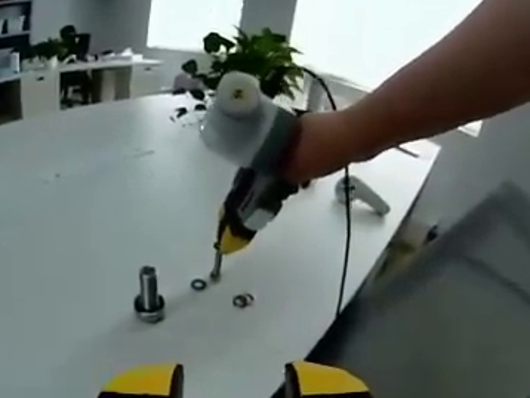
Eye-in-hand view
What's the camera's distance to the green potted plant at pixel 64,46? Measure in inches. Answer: about 107.3 inches
